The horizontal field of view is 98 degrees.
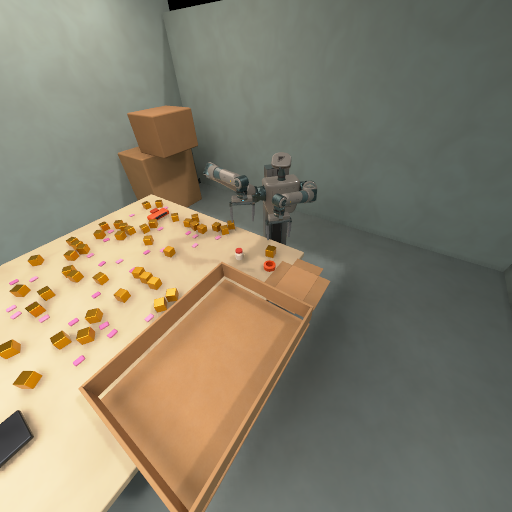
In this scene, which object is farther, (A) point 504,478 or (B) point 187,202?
(B) point 187,202

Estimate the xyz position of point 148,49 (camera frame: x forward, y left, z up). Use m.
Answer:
(3.152, 1.534, 2.947)

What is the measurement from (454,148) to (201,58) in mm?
3434

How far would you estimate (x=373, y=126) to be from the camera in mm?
2494

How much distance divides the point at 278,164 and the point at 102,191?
2.98 m

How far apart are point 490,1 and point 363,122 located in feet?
3.57

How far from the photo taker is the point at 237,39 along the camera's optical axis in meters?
2.78

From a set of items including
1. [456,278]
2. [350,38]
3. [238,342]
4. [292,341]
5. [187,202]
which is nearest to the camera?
[292,341]

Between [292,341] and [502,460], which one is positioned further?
[502,460]

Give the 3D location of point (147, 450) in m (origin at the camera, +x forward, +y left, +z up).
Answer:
(0.936, 0.460, -0.824)

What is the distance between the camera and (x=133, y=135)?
3.39 m

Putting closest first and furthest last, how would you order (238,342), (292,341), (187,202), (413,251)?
(292,341), (238,342), (413,251), (187,202)

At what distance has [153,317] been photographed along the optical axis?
1.43 meters

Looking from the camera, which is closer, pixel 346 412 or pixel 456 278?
pixel 346 412

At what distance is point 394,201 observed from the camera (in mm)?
2811

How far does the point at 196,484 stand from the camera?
2.807 feet

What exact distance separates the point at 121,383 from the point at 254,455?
101.9cm

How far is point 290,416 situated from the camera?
1.63 m

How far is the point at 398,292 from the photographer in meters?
2.42

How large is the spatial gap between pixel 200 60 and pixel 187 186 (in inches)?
70.49

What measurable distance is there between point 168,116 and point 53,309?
8.362 feet

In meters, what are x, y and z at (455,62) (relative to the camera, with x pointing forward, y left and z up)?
(1.912, -1.727, 1.675)

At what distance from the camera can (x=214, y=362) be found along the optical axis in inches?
47.12
